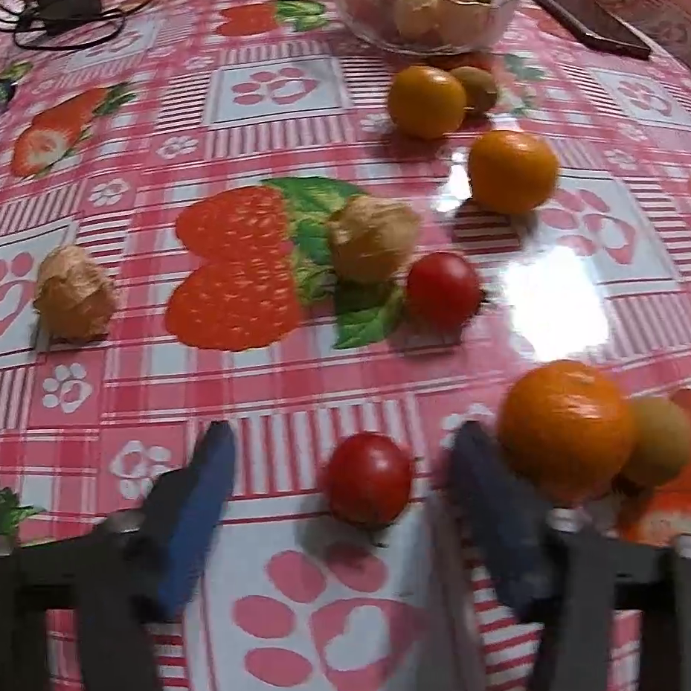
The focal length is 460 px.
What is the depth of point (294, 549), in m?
0.11
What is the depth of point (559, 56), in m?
0.26
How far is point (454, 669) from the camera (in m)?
0.09
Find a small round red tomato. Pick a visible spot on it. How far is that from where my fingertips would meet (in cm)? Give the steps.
Where the fingertips would meet: pixel (341, 436), depth ≈ 13.1 cm
Small round red tomato: pixel (368, 472), depth ≈ 10.1 cm
Ahead = object depth - fingertip depth = 10.1 - 13.1 = -3.0 cm
Right of the fingertips ≈ 0.6 cm
Down from the fingertips ≈ 0.1 cm
Total distance = √(ahead² + right² + down²) = √((-3.0)² + 0.6² + 0.1²) = 3.1 cm
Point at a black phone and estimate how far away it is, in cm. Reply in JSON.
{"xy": [570, 6], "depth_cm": 31.3}
